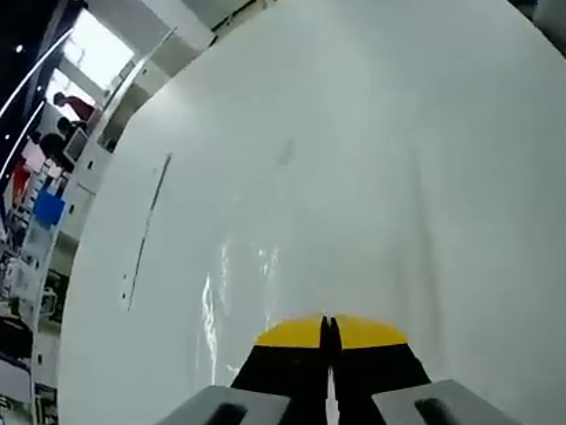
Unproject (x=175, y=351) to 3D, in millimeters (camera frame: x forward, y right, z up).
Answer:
(288, -125, -157)

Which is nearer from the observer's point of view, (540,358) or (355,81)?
(540,358)

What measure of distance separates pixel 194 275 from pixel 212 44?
465.2 cm

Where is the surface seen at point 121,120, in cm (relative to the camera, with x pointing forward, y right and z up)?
(322.4, -212.5, 110.1)

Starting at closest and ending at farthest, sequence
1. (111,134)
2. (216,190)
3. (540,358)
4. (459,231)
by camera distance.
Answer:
(540,358) < (459,231) < (216,190) < (111,134)

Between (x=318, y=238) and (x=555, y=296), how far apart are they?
6.98 inches

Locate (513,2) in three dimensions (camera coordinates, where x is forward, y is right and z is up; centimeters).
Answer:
(39.9, 54.6, 50.5)

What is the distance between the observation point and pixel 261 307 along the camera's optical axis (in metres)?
0.238

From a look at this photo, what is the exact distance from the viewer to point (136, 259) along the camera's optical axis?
17.36 inches

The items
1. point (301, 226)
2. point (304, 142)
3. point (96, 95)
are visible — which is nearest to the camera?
point (301, 226)

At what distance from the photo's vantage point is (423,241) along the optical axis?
0.174m

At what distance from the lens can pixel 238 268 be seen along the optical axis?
0.276 metres

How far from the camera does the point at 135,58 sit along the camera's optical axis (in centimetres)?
409.8

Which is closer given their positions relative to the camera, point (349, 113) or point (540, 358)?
point (540, 358)

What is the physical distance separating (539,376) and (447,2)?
0.387 meters

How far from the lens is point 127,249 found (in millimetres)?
487

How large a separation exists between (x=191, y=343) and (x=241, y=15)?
4960mm

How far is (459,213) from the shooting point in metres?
0.164

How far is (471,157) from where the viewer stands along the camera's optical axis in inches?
6.73

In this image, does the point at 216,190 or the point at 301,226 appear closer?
the point at 301,226

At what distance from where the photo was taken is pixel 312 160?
0.271 metres

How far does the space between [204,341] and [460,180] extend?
0.268 m

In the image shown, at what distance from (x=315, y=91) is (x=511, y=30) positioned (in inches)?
9.17
